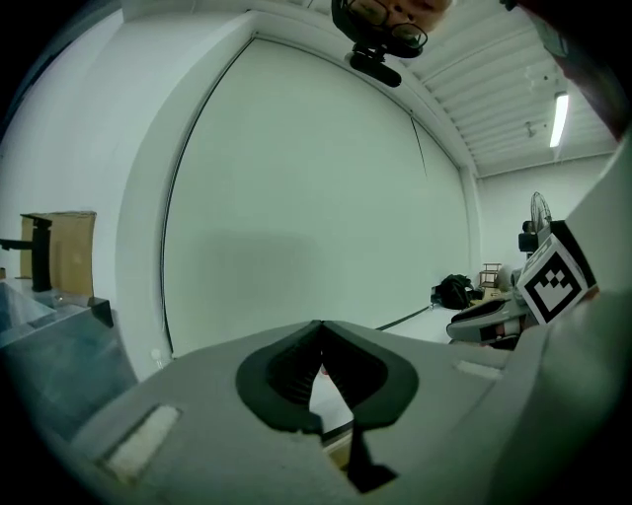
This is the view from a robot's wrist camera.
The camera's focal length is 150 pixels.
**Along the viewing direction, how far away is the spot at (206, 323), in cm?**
43.3 centimetres

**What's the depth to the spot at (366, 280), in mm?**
748 millimetres

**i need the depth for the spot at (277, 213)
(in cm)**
56.1 centimetres

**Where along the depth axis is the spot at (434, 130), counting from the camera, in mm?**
1332 millimetres

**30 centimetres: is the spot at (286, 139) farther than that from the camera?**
Yes

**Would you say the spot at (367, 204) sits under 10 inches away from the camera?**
No

